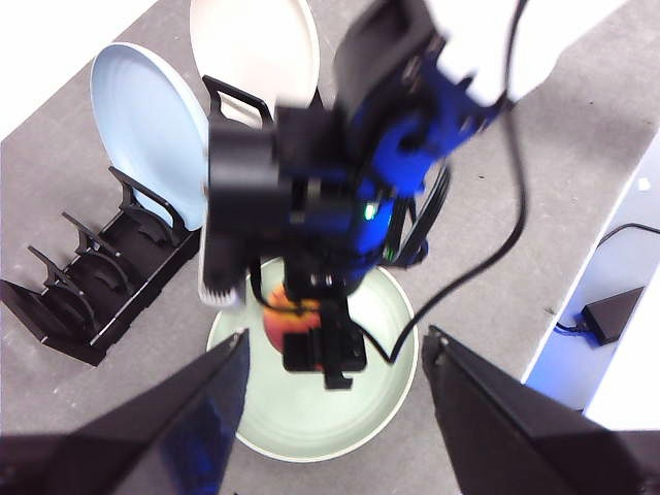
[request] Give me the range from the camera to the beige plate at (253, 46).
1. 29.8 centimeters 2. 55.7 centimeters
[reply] 2
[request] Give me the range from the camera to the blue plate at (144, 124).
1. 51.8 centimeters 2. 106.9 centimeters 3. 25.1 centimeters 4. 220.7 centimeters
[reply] 1
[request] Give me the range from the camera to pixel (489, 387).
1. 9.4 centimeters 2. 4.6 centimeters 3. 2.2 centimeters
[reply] 1
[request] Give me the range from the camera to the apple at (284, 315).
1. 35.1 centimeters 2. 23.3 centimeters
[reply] 1
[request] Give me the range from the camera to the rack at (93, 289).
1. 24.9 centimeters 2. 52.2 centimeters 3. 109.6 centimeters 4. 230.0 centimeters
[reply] 2
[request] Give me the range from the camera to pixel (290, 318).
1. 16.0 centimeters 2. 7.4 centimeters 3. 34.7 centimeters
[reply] 3
